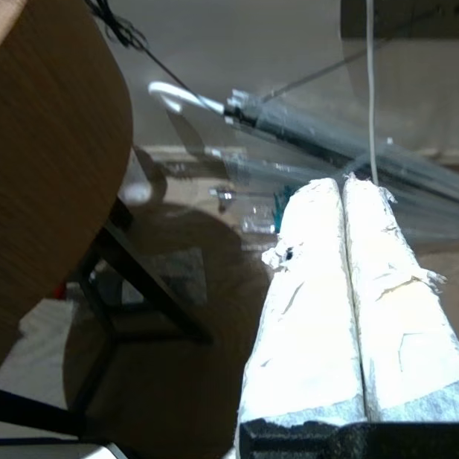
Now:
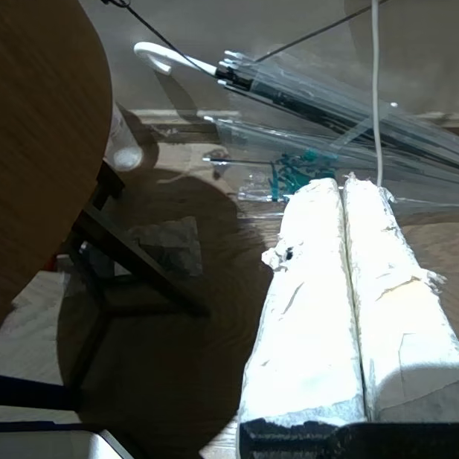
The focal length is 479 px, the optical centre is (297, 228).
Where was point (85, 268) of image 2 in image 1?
[94, 296]
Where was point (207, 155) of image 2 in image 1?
[214, 189]
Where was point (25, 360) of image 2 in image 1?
[31, 386]
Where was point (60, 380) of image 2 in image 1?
[65, 405]
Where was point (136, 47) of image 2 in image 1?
[151, 87]
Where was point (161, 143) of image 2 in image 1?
[170, 179]
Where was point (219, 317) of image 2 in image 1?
[223, 344]
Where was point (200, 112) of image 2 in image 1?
[207, 149]
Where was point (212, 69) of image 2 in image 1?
[220, 108]
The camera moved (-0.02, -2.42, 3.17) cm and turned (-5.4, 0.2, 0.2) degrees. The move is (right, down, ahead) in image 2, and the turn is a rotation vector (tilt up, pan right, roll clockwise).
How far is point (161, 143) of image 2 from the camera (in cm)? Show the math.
In image 1: (170, 179)
Lens distortion: small
Corrected for the turn = (170, 179) rotated by (5.4, -0.2, -0.2) degrees = (166, 133)
Shift in y = 133 - 143 = -10 px
Pixels from centre = 133 - 228 = -95 px
Depth = (focal length * move down - pixels from centre * move ahead) / shift = (479 * (-2.42) - (-95) * 3.17) / (-10) = (-1159.18 - (-301.15)) / (-10) = -858.03 / (-10) = 85.8 cm
